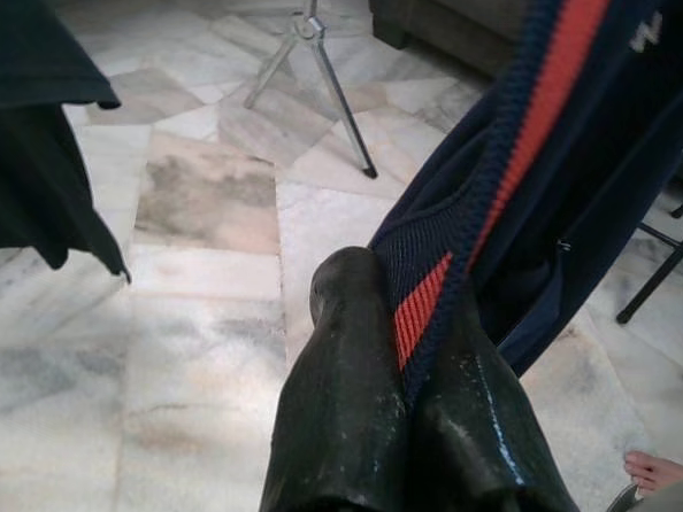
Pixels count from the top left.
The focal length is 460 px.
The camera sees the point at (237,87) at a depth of 50.7 inches.
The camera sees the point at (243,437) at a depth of 29.2 inches.
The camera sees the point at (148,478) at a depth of 27.2 inches.
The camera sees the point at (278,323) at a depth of 34.0 inches.
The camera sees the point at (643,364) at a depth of 34.9 inches.
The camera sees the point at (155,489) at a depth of 27.0 inches.
